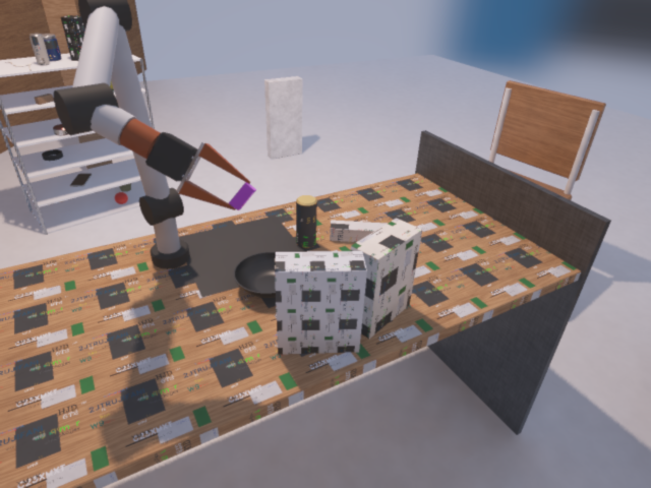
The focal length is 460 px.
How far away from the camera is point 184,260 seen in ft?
3.72

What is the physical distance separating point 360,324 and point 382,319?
0.326ft

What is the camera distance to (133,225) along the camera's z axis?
2.55 m

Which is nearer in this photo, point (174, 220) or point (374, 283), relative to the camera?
point (374, 283)

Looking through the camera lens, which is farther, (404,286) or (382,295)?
(404,286)

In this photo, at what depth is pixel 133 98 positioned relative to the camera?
96.4 centimetres

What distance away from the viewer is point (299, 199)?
1.16m

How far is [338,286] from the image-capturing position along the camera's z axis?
0.82m

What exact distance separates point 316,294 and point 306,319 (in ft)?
0.20

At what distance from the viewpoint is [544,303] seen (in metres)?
1.29

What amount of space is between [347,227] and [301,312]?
43.8 cm

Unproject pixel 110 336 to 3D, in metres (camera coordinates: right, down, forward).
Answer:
(-0.431, 0.185, 0.931)

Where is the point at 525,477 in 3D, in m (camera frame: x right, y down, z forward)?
(0.605, 0.707, 1.406)

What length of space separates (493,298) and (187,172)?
2.392ft

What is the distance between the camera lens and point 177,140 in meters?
0.74

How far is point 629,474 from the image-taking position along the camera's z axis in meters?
1.43

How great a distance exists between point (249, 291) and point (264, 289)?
0.07 meters

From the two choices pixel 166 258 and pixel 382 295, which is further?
pixel 166 258

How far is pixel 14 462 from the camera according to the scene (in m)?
0.70

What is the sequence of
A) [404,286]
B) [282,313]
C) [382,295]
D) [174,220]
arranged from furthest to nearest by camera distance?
[174,220] → [404,286] → [382,295] → [282,313]

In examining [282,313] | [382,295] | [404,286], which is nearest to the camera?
[282,313]

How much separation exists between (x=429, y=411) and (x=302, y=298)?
985mm

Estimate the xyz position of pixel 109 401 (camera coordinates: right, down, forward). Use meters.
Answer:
(-0.373, 0.271, 0.802)
